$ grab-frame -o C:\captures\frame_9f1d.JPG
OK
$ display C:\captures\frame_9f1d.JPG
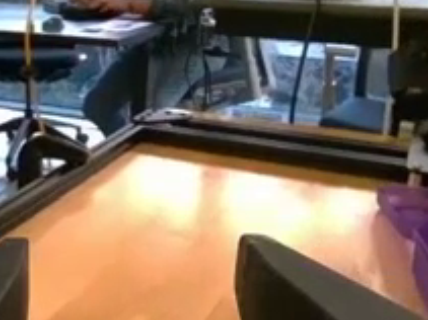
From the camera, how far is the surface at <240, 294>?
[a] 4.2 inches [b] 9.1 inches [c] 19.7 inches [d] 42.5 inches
[a]

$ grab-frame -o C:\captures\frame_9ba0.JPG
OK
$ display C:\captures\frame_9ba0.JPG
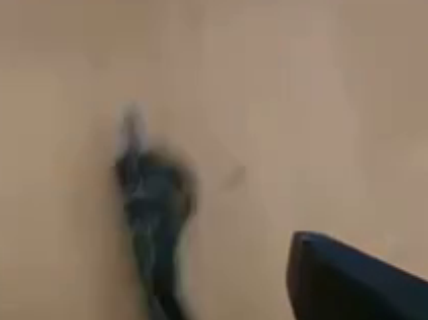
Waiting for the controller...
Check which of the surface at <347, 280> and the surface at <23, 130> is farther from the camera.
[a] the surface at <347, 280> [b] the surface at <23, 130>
[b]

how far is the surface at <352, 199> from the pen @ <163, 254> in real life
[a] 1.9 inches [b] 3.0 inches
[a]

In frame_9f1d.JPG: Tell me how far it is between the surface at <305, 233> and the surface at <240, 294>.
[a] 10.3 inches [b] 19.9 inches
[b]

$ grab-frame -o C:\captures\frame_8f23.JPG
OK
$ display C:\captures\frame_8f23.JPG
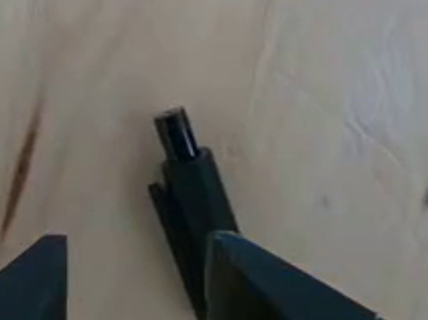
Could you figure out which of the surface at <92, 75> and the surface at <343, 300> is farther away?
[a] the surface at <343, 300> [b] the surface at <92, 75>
[b]

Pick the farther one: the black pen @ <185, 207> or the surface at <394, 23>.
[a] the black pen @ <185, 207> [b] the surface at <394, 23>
[b]

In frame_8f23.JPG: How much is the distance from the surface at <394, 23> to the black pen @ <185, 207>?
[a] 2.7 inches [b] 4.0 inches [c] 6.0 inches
[a]

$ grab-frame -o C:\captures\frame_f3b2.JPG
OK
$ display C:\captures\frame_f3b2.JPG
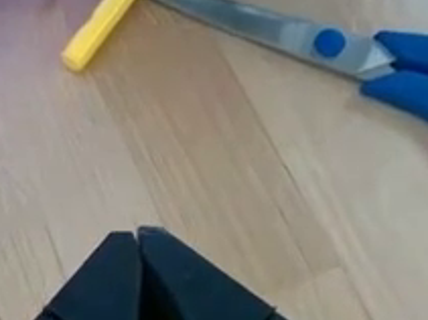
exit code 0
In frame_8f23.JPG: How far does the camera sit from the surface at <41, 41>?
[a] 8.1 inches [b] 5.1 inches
[b]

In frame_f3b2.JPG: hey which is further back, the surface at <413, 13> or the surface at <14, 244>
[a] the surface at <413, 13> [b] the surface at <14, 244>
[a]

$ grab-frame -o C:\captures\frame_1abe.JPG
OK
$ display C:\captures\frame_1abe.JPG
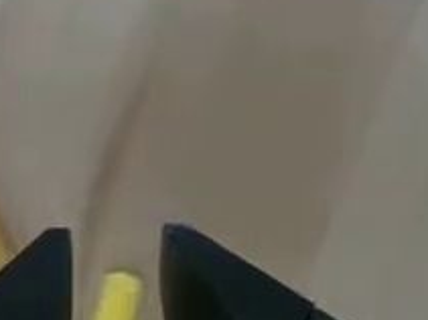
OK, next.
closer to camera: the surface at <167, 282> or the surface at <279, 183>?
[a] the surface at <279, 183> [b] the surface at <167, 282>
[b]

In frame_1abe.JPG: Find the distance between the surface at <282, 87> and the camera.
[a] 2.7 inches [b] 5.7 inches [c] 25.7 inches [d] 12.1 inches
[b]

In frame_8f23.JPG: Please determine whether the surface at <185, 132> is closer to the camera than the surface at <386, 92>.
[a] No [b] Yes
[b]

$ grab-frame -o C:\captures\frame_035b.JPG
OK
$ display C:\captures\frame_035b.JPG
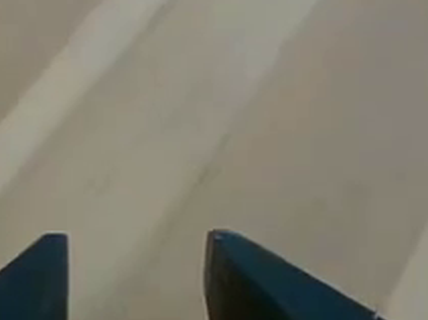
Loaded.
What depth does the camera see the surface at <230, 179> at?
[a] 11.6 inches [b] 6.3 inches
[b]

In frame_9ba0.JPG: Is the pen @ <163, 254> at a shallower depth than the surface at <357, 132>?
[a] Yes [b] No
[a]

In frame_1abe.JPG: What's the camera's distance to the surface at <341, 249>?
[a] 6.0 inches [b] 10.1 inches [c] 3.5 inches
[a]

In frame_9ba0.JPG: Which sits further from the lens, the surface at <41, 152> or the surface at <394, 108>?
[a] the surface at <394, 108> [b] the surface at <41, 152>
[a]

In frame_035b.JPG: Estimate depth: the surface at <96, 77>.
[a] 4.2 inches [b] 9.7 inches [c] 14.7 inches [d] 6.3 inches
[d]

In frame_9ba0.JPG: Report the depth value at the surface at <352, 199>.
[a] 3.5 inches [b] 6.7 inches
[b]

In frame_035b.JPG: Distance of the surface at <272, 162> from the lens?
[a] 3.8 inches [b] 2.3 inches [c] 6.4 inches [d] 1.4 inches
[c]

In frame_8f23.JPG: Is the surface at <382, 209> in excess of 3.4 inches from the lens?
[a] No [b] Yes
[b]

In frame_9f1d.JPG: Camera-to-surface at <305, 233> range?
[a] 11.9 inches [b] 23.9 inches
[b]

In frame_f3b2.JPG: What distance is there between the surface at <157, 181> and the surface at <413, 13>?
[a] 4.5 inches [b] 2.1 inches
[a]

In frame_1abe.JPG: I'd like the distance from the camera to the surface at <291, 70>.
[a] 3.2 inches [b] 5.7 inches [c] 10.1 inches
[b]

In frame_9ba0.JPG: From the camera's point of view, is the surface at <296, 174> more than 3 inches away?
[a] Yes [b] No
[a]

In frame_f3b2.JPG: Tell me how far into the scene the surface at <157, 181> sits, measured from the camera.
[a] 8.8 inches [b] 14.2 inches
[a]

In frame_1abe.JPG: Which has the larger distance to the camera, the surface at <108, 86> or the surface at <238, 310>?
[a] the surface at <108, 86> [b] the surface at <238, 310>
[a]

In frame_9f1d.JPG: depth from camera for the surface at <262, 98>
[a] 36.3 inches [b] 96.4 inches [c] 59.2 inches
[b]

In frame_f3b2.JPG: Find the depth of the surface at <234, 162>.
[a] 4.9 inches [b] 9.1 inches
[b]

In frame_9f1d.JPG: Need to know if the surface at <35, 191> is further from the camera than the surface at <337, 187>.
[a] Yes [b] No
[b]

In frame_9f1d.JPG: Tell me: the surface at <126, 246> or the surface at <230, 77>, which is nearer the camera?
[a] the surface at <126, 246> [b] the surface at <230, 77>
[a]

